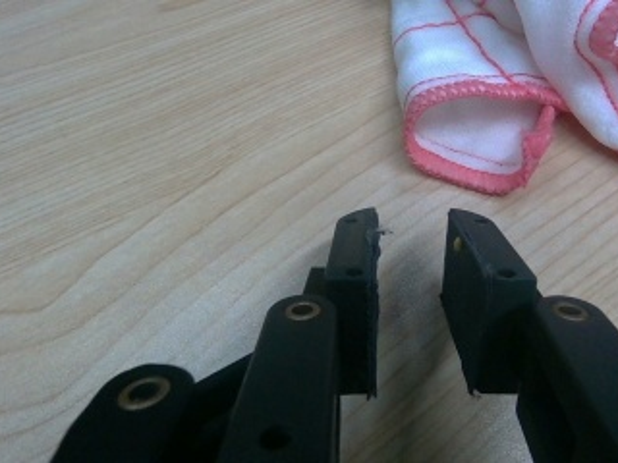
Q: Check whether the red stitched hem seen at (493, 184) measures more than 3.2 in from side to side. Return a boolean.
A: false
